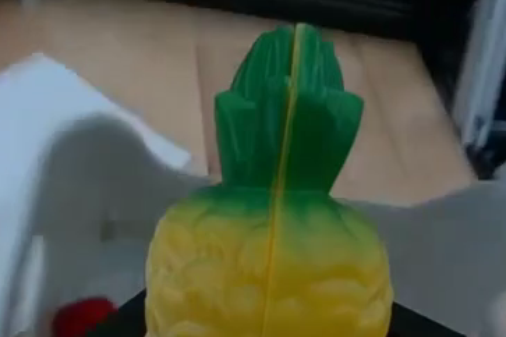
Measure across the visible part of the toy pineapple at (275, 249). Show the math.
True span ≈ 4.0 cm
Edges: (149, 249), (385, 249)
Span in the image = 385 - 149 = 236 px
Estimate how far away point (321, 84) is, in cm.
7.2
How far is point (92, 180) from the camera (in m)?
0.17
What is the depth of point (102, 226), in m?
0.20
